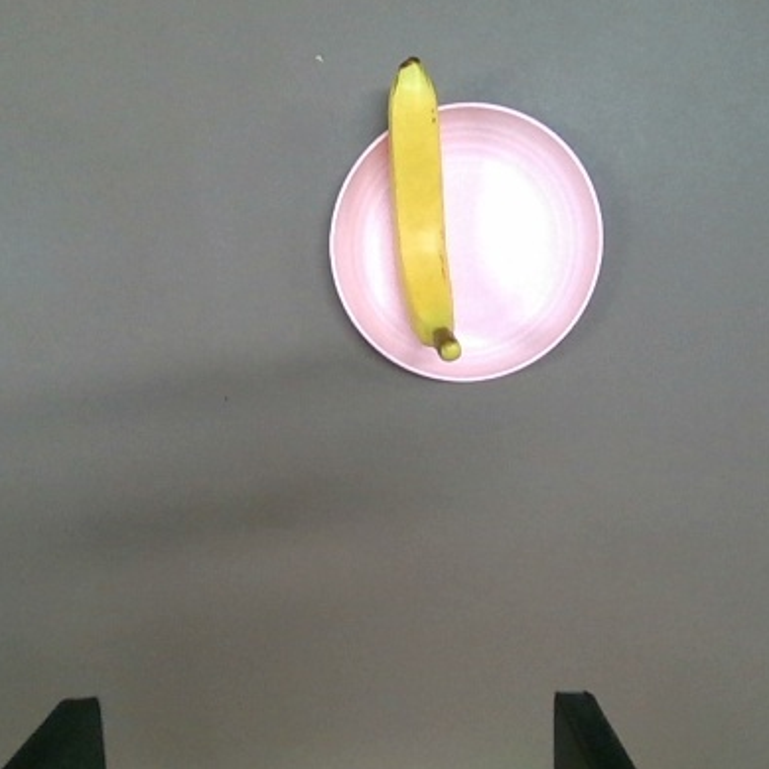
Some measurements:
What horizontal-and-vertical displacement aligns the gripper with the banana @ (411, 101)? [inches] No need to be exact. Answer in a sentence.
Centering the claw on the banana means moving it 1 in to the right and 9 in up.

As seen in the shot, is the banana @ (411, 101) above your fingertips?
Yes.

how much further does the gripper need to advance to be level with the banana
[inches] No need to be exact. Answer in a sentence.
Ignoring sideways offset, the banana is ahead of the fingertips along the approach axis by 14 in.

